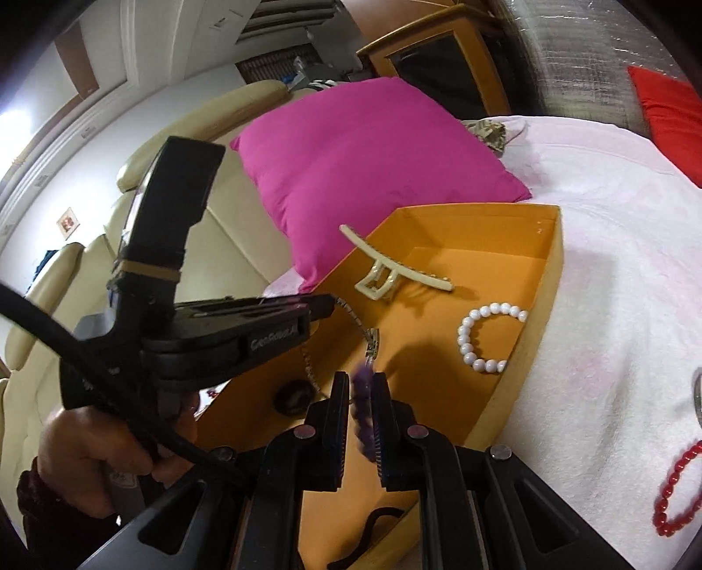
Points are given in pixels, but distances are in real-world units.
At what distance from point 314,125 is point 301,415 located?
38.2 cm

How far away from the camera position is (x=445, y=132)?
32.9 cm

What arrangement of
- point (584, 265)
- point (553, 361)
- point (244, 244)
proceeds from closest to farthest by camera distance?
point (553, 361) → point (584, 265) → point (244, 244)

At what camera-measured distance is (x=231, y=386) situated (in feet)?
0.751

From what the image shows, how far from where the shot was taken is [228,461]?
0.061m

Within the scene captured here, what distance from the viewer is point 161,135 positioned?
1.343 feet

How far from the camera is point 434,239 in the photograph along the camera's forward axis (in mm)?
311

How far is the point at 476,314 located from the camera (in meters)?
0.208

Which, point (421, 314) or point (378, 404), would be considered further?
point (421, 314)

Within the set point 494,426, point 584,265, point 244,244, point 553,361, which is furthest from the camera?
point 244,244

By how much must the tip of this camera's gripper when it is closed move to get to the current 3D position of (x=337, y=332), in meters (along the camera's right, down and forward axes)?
(-0.019, -0.011, 0.152)

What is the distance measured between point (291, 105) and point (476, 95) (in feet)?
1.930

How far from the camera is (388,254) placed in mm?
316

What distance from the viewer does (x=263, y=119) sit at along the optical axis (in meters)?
0.368

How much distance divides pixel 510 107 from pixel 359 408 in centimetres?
90.8

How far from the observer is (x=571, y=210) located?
0.828 feet

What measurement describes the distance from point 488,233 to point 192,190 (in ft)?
0.860

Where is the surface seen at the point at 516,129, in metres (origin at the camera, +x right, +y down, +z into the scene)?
(0.317, -0.353, 0.371)

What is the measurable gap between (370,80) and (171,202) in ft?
1.637

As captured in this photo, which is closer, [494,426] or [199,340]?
[199,340]

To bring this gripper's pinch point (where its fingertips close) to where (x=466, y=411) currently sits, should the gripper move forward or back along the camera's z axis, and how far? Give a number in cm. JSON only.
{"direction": "forward", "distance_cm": 3.4}

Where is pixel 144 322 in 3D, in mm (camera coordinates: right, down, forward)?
(-72, 5, 72)

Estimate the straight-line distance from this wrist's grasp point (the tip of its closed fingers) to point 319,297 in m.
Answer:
0.086

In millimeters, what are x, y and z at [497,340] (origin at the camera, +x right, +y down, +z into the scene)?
(110, 24, 187)

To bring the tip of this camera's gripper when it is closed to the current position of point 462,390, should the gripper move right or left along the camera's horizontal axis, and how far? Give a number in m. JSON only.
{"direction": "right", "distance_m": 0.075}

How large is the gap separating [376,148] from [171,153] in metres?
0.306
